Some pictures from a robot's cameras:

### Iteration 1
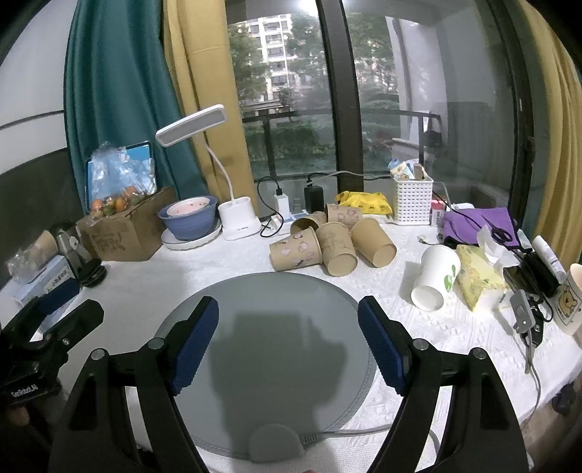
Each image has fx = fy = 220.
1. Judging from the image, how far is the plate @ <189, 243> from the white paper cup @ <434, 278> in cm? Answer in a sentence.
I'd say 52.4 centimetres.
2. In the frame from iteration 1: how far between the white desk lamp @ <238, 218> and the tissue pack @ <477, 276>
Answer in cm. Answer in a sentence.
The distance is about 55.0 centimetres.
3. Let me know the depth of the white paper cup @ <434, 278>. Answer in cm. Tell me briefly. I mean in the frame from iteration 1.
25.7 centimetres from the camera.

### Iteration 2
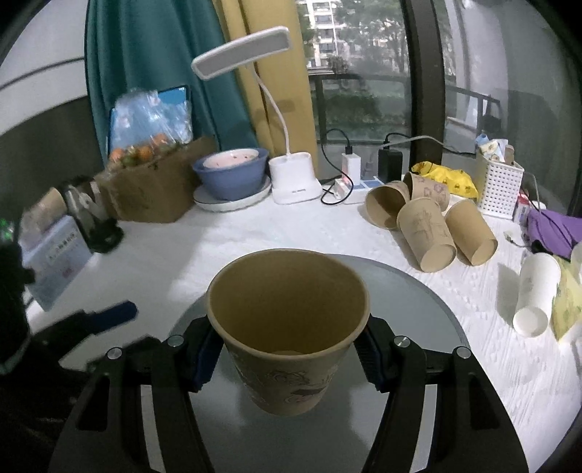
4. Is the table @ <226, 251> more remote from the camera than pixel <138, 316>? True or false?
true
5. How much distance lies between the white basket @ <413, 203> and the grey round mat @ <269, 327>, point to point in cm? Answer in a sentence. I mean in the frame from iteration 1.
I get 43.4 centimetres.
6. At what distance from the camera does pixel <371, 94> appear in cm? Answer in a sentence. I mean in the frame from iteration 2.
Its depth is about 46.0 centimetres.
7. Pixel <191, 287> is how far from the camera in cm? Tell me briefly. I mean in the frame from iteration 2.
Roughly 27.7 centimetres from the viewpoint.
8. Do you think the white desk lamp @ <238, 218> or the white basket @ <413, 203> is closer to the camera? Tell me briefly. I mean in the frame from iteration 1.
Closer: the white basket
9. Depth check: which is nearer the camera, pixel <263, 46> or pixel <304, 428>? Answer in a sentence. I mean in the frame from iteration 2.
Pixel <304, 428> is closest.
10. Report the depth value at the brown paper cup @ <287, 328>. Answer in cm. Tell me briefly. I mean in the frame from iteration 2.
Approximately 13.9 centimetres.
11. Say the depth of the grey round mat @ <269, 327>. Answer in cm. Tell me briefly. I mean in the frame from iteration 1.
About 29.8 centimetres.
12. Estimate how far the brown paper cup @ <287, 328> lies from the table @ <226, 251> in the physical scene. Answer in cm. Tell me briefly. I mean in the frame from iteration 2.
Estimated: 22.3 centimetres.
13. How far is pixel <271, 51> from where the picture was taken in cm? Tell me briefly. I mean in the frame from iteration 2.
About 24.4 centimetres.
